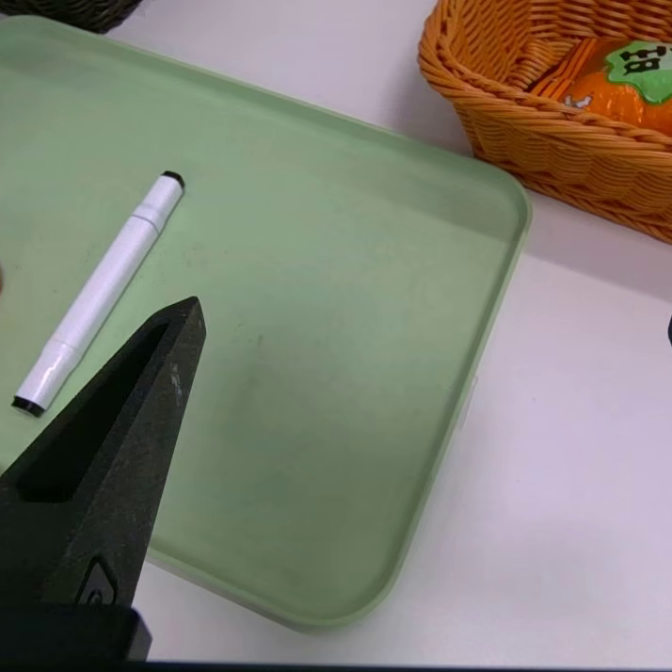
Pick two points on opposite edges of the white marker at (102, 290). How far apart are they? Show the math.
Real size: about 15.0 cm
Edge pixels: (25, 410), (177, 174)
Size in pixels = sqrt((177 - 25)^2 + (410 - 174)^2) = 281 px
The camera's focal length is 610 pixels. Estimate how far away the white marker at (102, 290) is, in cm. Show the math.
Distance = focal length * real size / size in pixels = 610 * 15.0 / 281 = 32.6 cm
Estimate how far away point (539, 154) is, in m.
0.33
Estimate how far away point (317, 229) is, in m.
0.35
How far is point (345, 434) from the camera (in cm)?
29.7
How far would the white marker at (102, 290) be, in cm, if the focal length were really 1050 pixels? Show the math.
Distance = focal length * real size / size in pixels = 1050 * 15.0 / 281 = 56.0 cm
